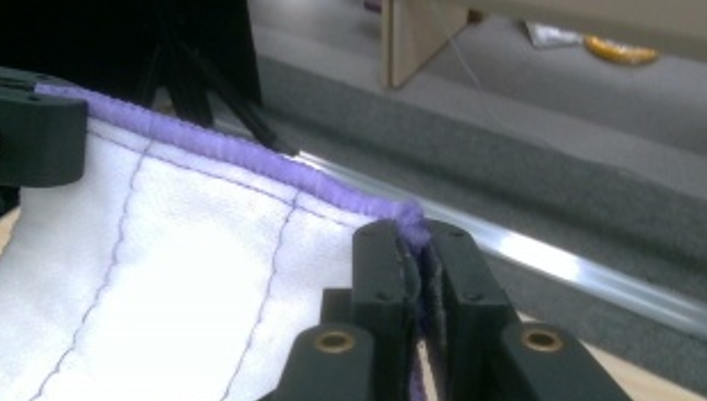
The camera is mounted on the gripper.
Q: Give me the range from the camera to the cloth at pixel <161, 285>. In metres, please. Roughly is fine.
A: 0.15 metres.
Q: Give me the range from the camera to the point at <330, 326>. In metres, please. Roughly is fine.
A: 0.07 metres.
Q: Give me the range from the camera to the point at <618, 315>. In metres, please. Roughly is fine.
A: 1.09 metres.
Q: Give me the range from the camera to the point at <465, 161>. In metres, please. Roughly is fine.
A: 1.47 metres.
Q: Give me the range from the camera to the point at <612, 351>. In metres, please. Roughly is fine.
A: 1.03 metres.
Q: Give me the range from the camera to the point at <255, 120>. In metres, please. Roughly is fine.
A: 1.44 metres.
